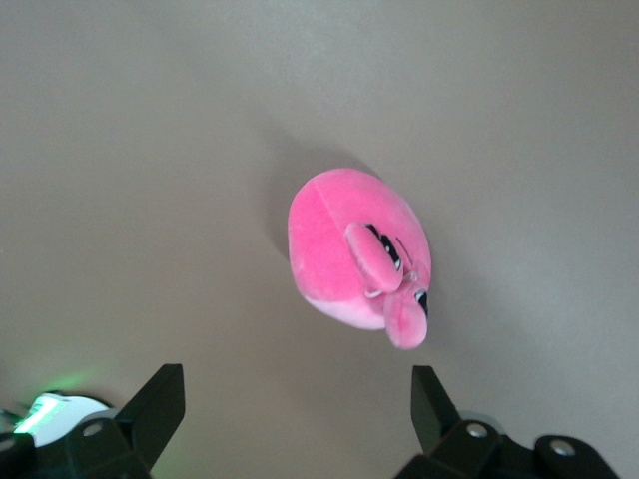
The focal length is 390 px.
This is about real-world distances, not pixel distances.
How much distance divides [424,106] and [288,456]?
0.53 meters

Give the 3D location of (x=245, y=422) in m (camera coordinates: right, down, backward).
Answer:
(-0.117, 0.271, -0.582)

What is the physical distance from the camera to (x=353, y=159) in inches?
18.12

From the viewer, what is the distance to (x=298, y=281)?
0.40 metres

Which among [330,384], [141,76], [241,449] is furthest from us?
[241,449]

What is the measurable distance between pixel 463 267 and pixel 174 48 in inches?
17.18

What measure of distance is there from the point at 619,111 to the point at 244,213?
0.44 m

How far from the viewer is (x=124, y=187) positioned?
0.51 metres

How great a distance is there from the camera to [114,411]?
23.13 inches

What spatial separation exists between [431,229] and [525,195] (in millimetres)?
112

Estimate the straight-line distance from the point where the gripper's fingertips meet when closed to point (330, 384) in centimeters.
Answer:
40.7

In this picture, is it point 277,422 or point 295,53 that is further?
point 277,422

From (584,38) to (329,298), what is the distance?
0.38 m

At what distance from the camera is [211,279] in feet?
1.72

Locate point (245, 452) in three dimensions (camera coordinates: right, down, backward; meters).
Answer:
(-0.120, 0.325, -0.597)

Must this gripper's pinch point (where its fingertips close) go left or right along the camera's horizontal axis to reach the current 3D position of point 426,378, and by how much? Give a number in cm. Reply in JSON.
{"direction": "right", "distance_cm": 4.7}

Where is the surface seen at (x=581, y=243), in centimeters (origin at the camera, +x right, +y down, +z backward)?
(30.7, 0.0, -45.4)

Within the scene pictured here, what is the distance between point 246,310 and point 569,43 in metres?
0.49

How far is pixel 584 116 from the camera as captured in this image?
41.8 centimetres

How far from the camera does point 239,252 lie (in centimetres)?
51.0

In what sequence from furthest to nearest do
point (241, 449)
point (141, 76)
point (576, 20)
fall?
point (241, 449) → point (141, 76) → point (576, 20)

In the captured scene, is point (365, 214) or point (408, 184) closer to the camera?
point (365, 214)

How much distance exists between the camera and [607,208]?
43.9cm

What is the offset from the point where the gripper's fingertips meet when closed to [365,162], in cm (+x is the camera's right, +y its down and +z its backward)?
(6.2, -15.9, -29.5)

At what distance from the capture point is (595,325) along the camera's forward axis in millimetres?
478

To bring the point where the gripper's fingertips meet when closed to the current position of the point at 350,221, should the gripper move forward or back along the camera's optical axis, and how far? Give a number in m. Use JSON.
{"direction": "forward", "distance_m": 0.181}

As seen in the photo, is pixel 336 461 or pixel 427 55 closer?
pixel 427 55
